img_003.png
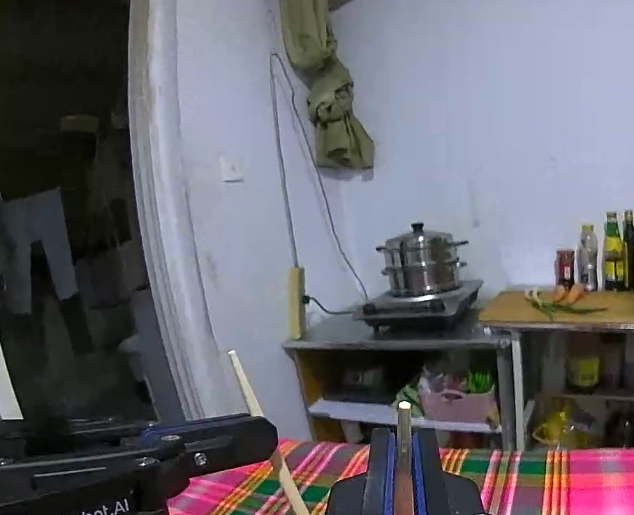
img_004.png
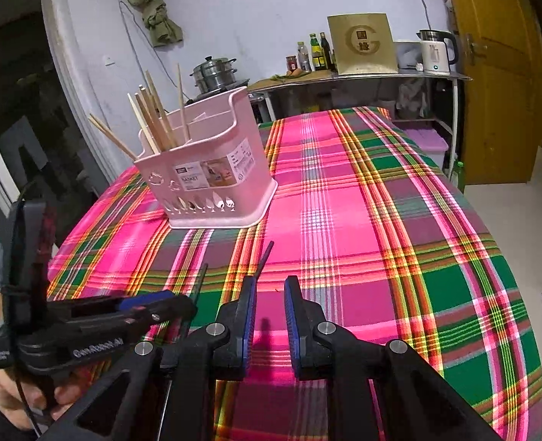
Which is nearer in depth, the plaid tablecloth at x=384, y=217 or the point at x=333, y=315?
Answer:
The point at x=333, y=315.
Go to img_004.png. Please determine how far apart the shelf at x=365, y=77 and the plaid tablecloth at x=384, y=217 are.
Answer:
0.96 m.
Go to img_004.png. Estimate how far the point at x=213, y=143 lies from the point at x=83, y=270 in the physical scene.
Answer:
0.32 m.
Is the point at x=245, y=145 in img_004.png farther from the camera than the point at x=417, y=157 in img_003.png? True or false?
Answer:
False.
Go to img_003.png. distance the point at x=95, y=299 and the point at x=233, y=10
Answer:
2.09 m.
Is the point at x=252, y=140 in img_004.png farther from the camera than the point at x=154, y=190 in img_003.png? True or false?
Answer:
False.
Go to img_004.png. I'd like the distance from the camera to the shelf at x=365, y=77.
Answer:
0.86 m.
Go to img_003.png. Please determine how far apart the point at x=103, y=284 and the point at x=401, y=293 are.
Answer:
2.21 m.
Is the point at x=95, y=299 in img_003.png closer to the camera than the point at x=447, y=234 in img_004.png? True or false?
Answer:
False.
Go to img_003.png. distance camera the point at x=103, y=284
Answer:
2.69 m.
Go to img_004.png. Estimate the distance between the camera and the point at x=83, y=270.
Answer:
0.29 m.
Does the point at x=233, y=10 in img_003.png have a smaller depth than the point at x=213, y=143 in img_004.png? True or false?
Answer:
False.
